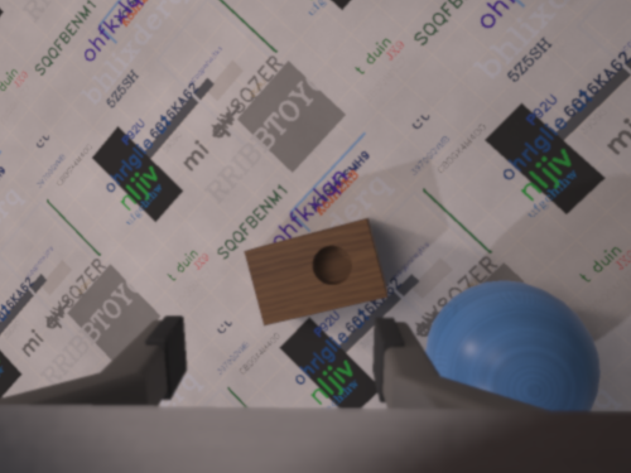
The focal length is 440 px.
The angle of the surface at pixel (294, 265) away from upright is 90 deg.
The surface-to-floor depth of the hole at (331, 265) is 1.2 centimeters.
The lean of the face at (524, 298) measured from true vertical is 26 deg.
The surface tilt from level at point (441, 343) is 68 deg.
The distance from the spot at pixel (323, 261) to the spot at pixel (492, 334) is 9.0 centimeters.
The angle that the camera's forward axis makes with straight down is 9 deg.
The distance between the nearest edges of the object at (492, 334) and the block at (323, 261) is 2.5 centimeters.
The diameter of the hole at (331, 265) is 2.0 centimeters.
